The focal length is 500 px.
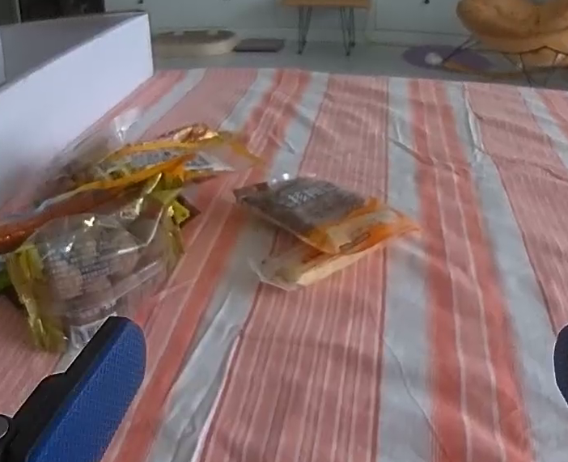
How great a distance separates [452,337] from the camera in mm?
299

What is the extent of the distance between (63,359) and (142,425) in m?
0.078

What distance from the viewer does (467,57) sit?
7.996 ft

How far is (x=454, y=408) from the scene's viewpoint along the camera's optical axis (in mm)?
254

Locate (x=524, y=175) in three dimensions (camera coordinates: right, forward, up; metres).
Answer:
(0.242, 0.460, 0.053)

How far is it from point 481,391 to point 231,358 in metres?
0.149

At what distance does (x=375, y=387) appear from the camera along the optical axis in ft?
0.894

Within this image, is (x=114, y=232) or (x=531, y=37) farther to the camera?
(x=531, y=37)

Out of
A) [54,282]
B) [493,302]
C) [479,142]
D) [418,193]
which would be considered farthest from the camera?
[479,142]

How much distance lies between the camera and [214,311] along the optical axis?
1.090ft

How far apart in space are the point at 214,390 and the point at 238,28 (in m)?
3.096

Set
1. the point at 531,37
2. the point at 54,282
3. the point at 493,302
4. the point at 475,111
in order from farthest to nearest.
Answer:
the point at 531,37 → the point at 475,111 → the point at 493,302 → the point at 54,282

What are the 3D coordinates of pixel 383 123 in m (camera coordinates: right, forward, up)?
(0.116, 0.574, 0.127)

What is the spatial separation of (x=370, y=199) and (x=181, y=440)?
0.251 metres

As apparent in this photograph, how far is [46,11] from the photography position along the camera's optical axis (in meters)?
3.304

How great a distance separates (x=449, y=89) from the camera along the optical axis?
0.672 meters

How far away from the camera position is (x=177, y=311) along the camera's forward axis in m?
0.333

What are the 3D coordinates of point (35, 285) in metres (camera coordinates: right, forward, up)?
(-0.151, 0.276, -0.035)

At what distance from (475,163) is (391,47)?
2591 mm

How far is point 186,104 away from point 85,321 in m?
0.423

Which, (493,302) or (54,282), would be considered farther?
(493,302)

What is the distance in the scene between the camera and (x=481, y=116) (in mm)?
583
